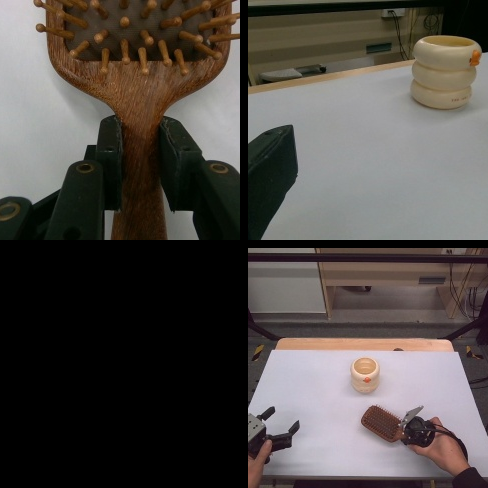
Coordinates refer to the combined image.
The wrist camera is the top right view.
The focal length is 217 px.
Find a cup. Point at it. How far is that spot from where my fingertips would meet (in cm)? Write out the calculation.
Where the fingertips would meet: pixel (393, 132), depth ≈ 11.2 cm
Cup: pixel (445, 72), depth ≈ 31.6 cm
Ahead = object depth - fingertip depth = 31.6 - 11.2 = 20.4 cm
Right of the fingertips ≈ 9.6 cm
Down from the fingertips ≈ -7.6 cm
Distance = sqrt(ahead^2 + right^2 + down^2) = sqrt(20.4^2 + 9.6^2 + (-7.6)^2) = 23.8 cm
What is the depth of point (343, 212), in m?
0.192
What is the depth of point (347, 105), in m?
0.366
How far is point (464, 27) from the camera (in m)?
1.434
